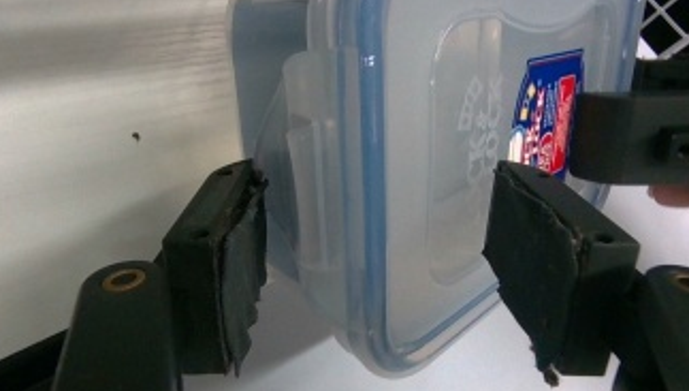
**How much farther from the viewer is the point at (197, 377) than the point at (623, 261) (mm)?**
That's about 54 millimetres.

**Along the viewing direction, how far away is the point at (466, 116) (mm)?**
About 94 millimetres from the camera.

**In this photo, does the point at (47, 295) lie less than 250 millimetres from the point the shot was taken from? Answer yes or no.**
Yes

